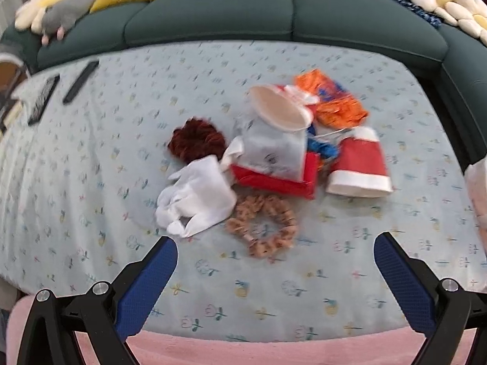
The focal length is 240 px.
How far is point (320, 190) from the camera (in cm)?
30.1
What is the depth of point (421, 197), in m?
0.302
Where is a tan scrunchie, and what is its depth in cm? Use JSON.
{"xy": [276, 207], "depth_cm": 27.1}
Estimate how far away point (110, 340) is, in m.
0.042
